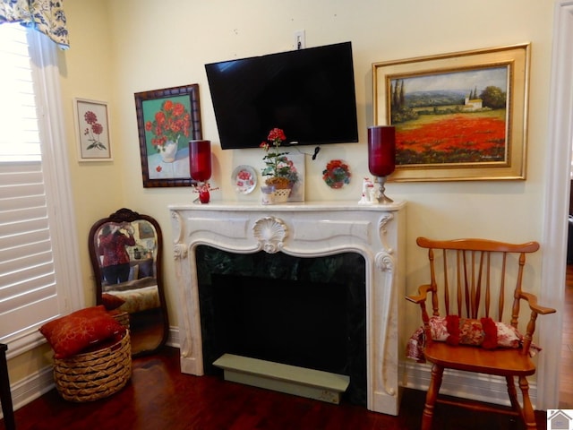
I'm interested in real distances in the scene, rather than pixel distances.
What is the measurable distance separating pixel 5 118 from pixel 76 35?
2.69 ft

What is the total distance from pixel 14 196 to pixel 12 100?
546mm

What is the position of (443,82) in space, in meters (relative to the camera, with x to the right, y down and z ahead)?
(0.82, -0.69, 2.09)

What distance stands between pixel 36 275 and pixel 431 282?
7.62 feet

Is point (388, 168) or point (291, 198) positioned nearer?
point (388, 168)

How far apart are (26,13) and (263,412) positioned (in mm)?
2547

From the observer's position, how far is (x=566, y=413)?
2.06 meters

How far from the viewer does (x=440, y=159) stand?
215 cm

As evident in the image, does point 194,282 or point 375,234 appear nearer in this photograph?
point 375,234

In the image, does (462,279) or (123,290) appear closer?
(462,279)

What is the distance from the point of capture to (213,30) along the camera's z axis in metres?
2.59

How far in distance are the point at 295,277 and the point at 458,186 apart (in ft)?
3.35

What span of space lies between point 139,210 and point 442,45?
91.3 inches

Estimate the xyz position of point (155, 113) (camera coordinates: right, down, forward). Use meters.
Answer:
(-0.94, -0.73, 2.84)

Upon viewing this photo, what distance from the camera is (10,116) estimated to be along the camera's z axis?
2.26 m

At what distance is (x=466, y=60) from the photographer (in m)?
2.03

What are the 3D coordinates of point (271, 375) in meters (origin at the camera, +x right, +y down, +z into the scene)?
(-0.09, 0.95, 2.36)

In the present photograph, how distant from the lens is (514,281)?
2105mm

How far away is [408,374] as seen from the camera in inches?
93.4

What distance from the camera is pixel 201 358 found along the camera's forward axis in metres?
2.58

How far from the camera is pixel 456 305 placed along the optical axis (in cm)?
225
